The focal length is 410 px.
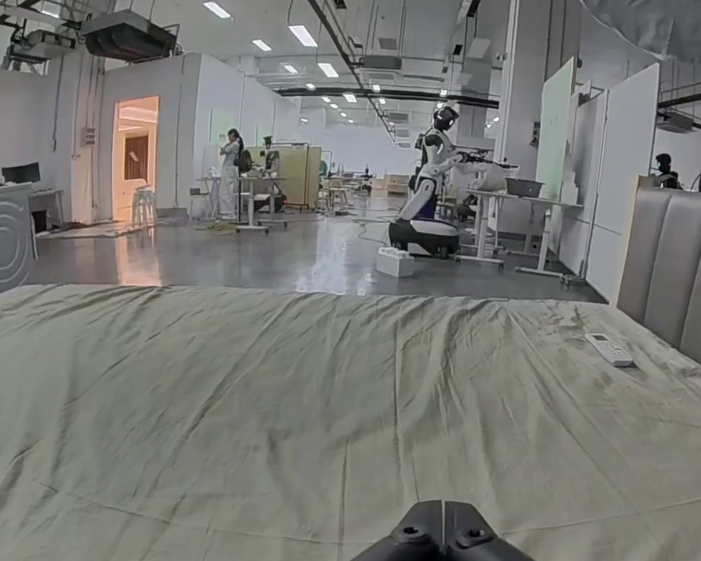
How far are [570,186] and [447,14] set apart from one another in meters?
5.328

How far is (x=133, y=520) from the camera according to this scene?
31.7 centimetres

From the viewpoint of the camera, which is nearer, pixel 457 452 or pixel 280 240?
pixel 457 452

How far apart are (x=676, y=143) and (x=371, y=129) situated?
6453 millimetres

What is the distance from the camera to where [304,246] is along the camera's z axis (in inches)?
184.39

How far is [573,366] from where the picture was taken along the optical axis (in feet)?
2.056

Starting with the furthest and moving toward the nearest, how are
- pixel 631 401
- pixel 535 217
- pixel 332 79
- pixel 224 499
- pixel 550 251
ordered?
pixel 332 79, pixel 535 217, pixel 550 251, pixel 631 401, pixel 224 499

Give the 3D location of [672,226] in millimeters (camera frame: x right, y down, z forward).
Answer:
(700, -144, 713)

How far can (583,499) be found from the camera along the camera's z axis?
0.326m

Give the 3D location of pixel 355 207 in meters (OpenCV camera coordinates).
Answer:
(0.057, -1.268, 7.097)

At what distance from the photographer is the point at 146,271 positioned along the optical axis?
12.181ft

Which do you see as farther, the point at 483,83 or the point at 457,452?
the point at 483,83

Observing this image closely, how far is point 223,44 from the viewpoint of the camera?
23.210 ft

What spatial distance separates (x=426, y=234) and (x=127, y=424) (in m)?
3.655

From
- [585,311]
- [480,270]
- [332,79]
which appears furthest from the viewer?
[332,79]

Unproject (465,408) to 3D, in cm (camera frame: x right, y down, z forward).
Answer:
(15.2, 17.1, 51.6)

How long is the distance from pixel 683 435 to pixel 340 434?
467mm

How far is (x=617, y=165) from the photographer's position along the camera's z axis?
2536 millimetres

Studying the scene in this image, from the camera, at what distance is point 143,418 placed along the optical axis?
48.6 cm

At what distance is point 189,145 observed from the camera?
6.639 m

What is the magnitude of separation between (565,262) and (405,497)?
3.954m

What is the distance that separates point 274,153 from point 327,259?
3.915 m
